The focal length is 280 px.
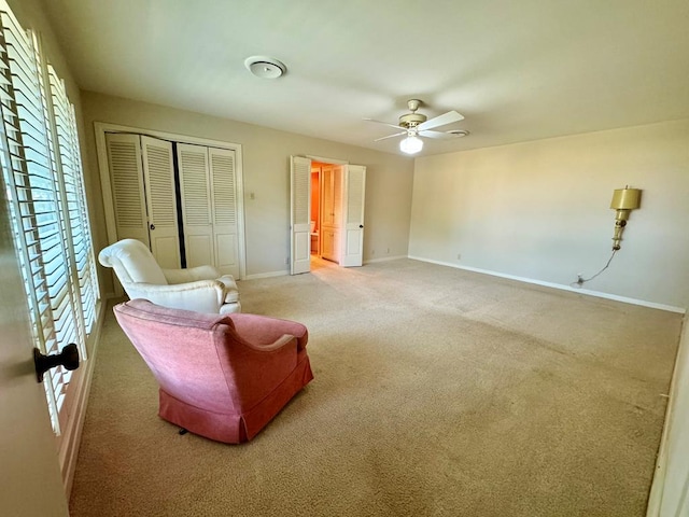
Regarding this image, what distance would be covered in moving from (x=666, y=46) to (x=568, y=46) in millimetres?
680

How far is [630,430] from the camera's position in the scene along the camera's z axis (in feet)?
5.73

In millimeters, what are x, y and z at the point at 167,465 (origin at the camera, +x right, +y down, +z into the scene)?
(-895, 1047, 1426)

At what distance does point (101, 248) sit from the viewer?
137 inches

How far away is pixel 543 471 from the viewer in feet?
4.80

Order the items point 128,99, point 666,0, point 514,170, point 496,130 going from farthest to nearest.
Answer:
1. point 514,170
2. point 496,130
3. point 128,99
4. point 666,0

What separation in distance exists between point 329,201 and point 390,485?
542 cm

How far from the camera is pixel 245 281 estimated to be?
15.3ft

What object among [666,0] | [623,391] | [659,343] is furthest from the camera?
[659,343]

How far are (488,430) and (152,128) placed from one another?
474 centimetres

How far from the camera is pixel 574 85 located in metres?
2.73

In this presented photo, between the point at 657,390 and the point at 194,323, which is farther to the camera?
the point at 657,390

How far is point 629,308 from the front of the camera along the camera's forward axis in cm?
388

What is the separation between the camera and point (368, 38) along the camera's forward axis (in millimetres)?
2092

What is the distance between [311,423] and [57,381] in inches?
49.8

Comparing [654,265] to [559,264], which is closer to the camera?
[654,265]

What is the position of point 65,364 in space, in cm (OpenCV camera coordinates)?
(-66, 25, 67)

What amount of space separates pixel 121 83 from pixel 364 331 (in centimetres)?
371

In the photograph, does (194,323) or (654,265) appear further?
(654,265)

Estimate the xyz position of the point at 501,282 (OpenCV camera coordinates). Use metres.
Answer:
(2.77, 0.43, 4.98)

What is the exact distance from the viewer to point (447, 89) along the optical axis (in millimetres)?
2914

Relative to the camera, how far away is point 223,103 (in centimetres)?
352

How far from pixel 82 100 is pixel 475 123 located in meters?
4.89
